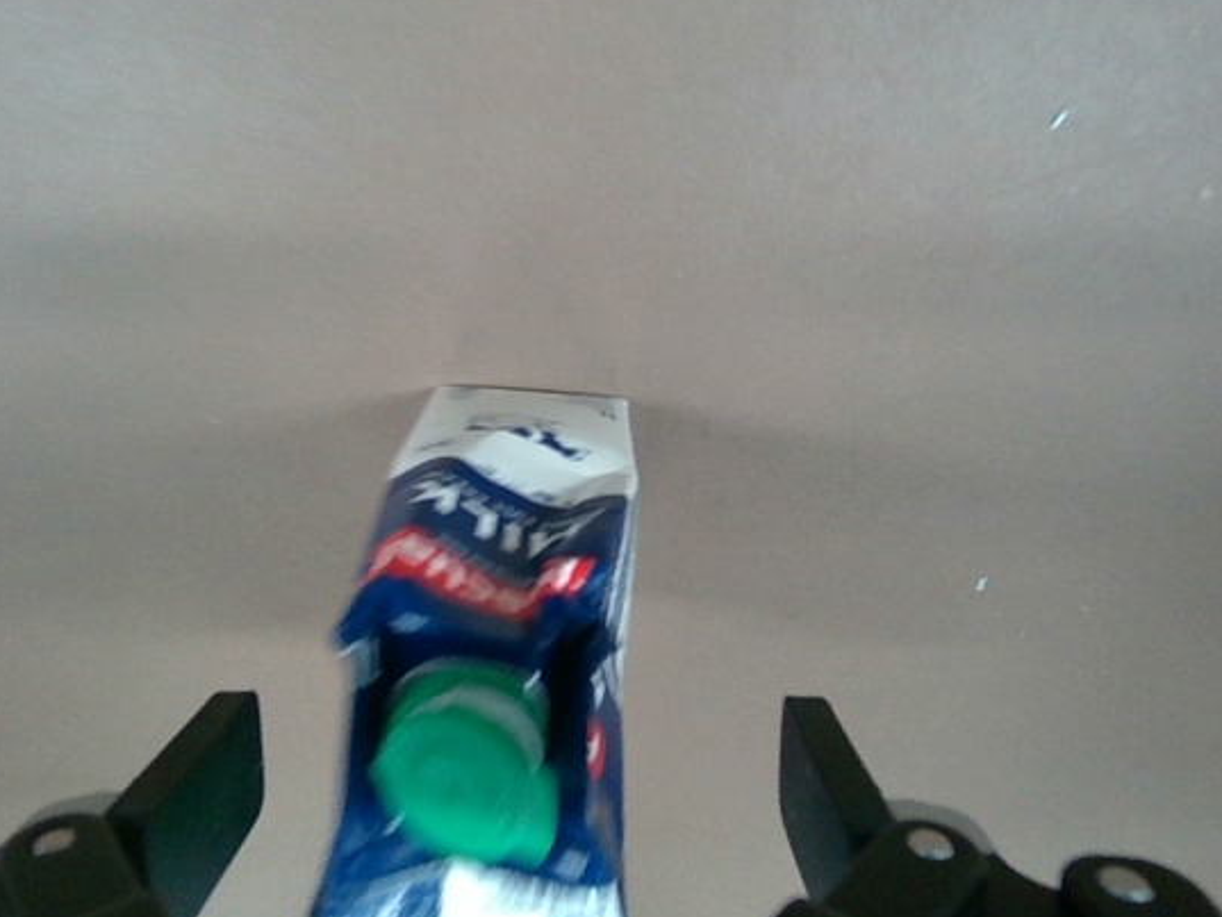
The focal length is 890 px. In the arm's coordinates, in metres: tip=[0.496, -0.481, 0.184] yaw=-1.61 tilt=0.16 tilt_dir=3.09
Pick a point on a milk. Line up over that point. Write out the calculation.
Milk: at (494, 679)
Spot straight below the gripper: (520, 748)
Offset right in the image ≈ -0.005 m
Offset up in the image ≈ 0.013 m
Image right, in the arm's axes = (cos(yaw), sin(yaw)) = (cos(-1.61), sin(-1.61)) = (-0.039, -0.999)
Image up, in the arm's axes = (-sin(yaw), cos(yaw)) = (0.999, -0.039)
Move = offset right × image right + offset up × image up = -0.005 × (-0.039, -0.999) + 0.013 × (0.999, -0.039) = (0.013, 0.004) m
New position = tip + move = (0.496, -0.481) + (0.013, 0.004) = (0.509, -0.477) m
Length of the move = √(0.013² + 0.004²) = 0.014 m
Lined up already (within 0.02 m)? 0.014 < 0.02, so yes
